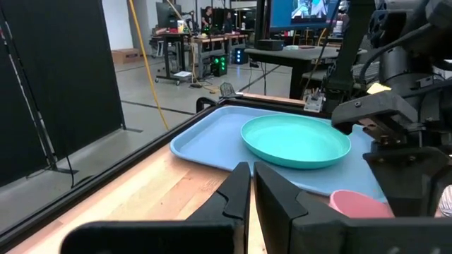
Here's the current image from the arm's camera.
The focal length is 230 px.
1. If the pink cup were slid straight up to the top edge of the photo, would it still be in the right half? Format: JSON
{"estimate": "yes"}
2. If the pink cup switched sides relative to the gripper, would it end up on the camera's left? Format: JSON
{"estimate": "yes"}
